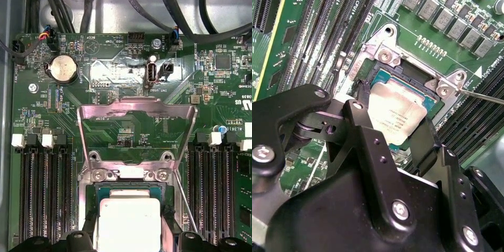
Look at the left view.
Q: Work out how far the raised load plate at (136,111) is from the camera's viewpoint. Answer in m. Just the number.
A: 0.165
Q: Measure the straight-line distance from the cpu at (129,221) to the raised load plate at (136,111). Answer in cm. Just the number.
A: 7.9
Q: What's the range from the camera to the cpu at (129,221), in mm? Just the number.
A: 146
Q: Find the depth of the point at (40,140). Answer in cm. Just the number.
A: 15.7
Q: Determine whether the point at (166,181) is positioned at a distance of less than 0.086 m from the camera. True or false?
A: False
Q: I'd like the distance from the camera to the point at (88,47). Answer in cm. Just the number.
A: 16.8
